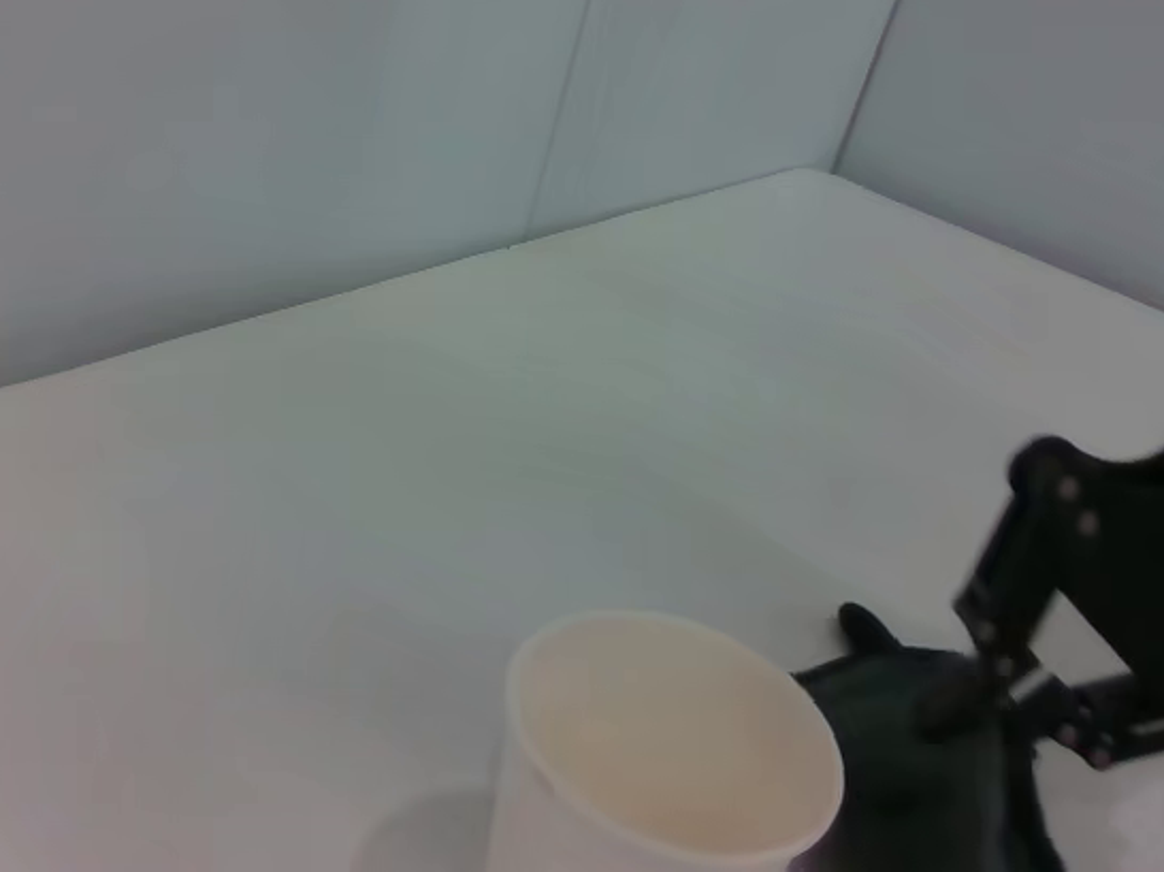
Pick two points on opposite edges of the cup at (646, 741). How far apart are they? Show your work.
Real span ≈ 7.3 cm
Edge pixels: (508, 741), (834, 741)
Span in pixels = 834 − 508 = 326 px
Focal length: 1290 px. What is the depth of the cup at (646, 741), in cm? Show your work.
Depth = focal length × real span / span in pixels = 1290 × 7.3 / 326 = 28.9 cm
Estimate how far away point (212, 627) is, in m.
0.39
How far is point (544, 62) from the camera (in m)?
0.65
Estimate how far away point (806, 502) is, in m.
0.54
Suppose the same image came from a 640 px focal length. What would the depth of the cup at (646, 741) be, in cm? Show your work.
Depth = focal length × real span / span in pixels = 640 × 7.3 / 326 = 14.3 cm
